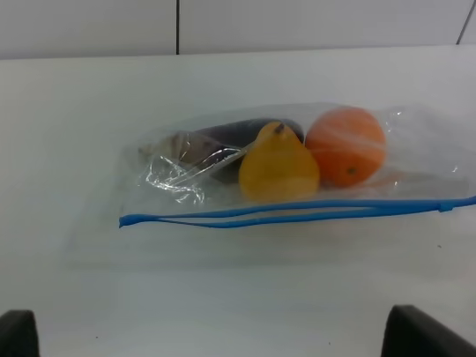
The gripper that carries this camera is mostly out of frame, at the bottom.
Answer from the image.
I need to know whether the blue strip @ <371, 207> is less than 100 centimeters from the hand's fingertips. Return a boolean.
true

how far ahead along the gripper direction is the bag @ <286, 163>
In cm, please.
Roughly 35.5 centimeters ahead of the tips.

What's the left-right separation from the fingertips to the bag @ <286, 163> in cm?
About 7.7 centimeters to the right, I think.

